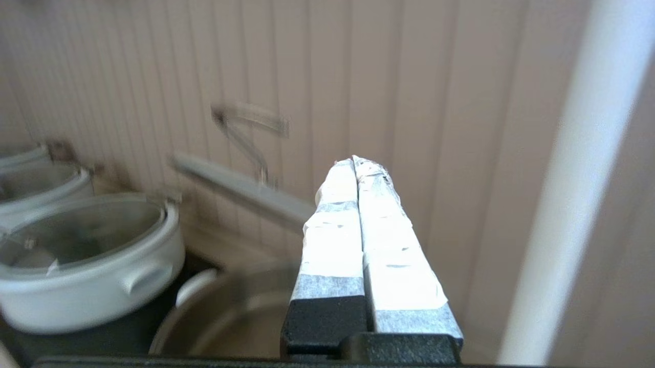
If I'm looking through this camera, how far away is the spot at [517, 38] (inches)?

14.5 inches

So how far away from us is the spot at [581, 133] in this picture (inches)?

14.1 inches

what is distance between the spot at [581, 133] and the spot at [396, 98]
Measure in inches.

8.8 inches

